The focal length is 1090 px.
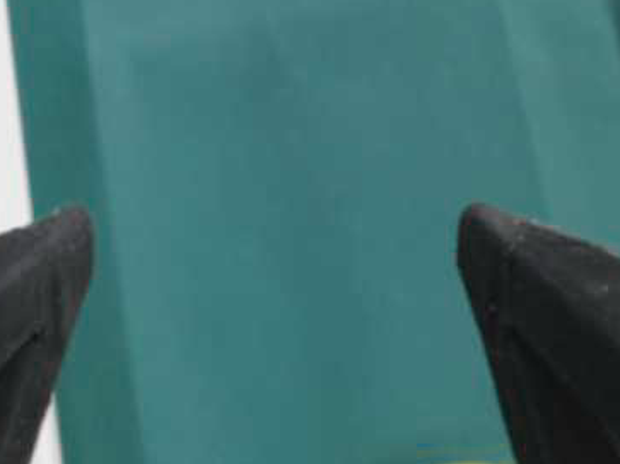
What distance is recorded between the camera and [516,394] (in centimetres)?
14.0

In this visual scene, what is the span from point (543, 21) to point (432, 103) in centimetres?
4.0

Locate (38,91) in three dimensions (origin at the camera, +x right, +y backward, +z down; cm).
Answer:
(-8.1, -31.7, -4.2)

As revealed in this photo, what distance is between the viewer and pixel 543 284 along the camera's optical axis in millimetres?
119

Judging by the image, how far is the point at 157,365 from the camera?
294 millimetres

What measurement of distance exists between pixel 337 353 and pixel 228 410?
1.29 inches

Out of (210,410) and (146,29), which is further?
(146,29)

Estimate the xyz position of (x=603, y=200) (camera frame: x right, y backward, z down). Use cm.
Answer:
(7.9, -30.0, -0.9)

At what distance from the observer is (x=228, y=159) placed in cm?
30.9

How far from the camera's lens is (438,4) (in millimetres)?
318

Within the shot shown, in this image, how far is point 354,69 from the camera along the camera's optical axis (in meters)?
0.314

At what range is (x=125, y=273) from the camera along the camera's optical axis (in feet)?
0.988

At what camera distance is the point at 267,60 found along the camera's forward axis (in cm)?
31.6

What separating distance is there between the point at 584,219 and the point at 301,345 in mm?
84

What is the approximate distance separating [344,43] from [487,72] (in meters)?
0.042

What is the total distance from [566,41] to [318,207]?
3.36 inches

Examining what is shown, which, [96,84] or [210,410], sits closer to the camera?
[210,410]

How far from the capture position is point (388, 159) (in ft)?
1.005

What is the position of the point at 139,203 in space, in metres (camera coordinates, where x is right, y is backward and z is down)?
(-0.048, -0.306, -0.008)

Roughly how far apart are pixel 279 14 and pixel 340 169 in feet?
0.170

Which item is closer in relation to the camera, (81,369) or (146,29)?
(81,369)
